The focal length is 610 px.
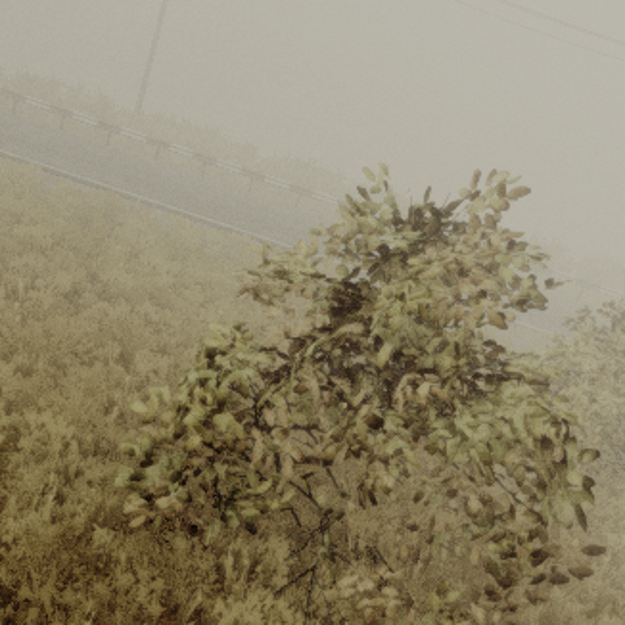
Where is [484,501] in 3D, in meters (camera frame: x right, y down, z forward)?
(1.40, 1.55, 5.06)

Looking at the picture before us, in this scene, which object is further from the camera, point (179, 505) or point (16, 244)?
point (16, 244)

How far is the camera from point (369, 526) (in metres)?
5.94

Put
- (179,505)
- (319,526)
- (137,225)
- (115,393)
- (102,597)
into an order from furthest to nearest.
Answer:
(137,225) > (115,393) > (319,526) > (179,505) > (102,597)

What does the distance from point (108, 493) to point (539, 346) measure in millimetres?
12625

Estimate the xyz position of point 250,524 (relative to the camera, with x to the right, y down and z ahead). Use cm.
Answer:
(-56, 186, 533)

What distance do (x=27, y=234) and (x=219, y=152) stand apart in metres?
16.3

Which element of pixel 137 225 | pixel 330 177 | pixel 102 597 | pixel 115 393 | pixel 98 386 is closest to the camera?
pixel 102 597

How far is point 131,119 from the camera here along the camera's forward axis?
2639 cm

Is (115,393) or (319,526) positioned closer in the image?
(319,526)

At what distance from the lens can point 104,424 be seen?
6.81 meters

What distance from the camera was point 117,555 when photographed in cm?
495

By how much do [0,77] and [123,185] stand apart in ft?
51.3

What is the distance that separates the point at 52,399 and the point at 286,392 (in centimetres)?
277

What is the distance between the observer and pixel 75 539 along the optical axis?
493cm

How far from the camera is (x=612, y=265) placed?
31.4 meters

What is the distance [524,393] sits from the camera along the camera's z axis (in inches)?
180

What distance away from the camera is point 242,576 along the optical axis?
5.19 meters

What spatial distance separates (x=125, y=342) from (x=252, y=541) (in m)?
4.16

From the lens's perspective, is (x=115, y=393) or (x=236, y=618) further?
(x=115, y=393)
